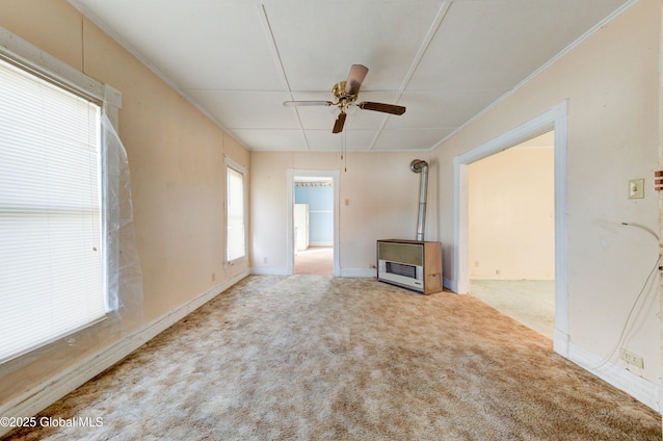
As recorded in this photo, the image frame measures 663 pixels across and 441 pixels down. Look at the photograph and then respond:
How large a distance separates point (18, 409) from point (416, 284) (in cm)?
369

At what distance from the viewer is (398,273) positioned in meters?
3.76

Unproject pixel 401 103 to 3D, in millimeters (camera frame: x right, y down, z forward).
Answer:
(789, -1318, 2576)

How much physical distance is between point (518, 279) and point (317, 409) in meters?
4.40

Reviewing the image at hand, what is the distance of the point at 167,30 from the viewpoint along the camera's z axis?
1.61 meters

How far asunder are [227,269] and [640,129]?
171 inches

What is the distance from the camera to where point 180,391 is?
56.1 inches

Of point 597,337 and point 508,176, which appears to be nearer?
point 597,337

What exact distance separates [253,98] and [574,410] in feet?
11.5

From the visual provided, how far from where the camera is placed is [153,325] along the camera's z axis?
2.07 metres

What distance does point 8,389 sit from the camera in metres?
1.13

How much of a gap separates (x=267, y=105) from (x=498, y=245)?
437cm

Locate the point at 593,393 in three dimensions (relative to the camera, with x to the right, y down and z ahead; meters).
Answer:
(1.62, 1.07, 1.41)

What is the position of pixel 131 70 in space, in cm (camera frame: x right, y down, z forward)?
(-162, -122, 185)

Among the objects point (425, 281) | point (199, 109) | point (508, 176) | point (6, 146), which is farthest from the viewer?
point (508, 176)

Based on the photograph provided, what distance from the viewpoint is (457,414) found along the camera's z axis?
1.26 meters

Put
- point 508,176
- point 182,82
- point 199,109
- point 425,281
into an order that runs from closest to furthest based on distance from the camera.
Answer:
point 182,82, point 199,109, point 425,281, point 508,176

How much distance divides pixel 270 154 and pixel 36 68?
10.8ft

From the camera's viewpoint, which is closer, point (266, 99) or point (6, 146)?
point (6, 146)

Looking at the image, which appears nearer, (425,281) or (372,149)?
(425,281)

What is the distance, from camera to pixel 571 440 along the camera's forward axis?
1.11m

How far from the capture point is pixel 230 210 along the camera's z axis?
12.6 feet

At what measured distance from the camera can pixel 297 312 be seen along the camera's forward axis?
8.86ft
